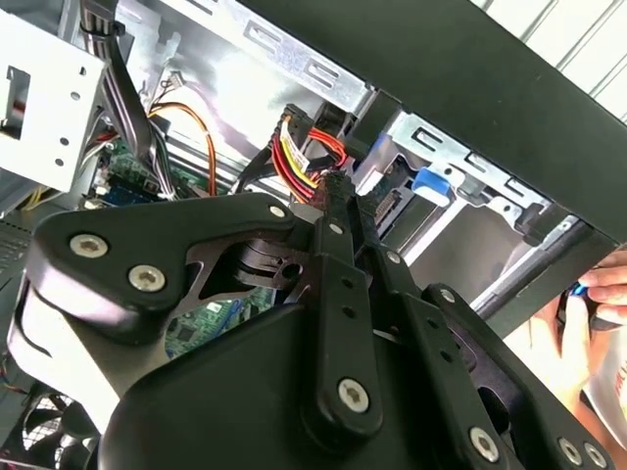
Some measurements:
lens-to-spot at x=360, y=359 distance (inches): 2.8
the spot at x=246, y=357 distance from viewpoint (inches): 2.7
the spot at x=360, y=359 to the spot at x=17, y=191 dist (inches): 8.0
the spot at x=408, y=128 distance from viewpoint (inches): 5.7
the spot at x=246, y=357 / the spot at x=408, y=128 distance (inches): 4.2
